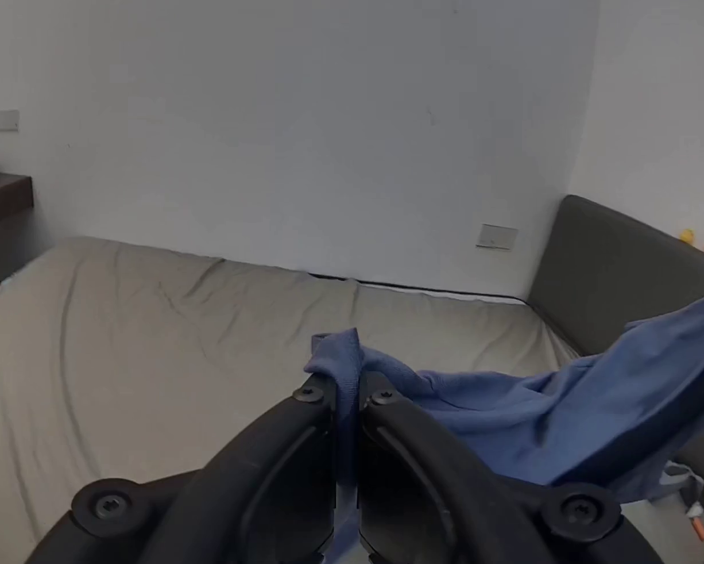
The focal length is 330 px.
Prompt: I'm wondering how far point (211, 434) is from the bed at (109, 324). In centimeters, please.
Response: Close to 43.2 centimeters.

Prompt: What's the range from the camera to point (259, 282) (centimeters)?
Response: Estimated at 108.4 centimeters.

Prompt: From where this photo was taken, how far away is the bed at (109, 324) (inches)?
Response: 27.9 inches from the camera.

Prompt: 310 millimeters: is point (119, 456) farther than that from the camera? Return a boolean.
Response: true

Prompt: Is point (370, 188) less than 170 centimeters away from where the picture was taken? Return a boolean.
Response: true

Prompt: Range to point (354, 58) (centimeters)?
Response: About 87.3 centimeters.

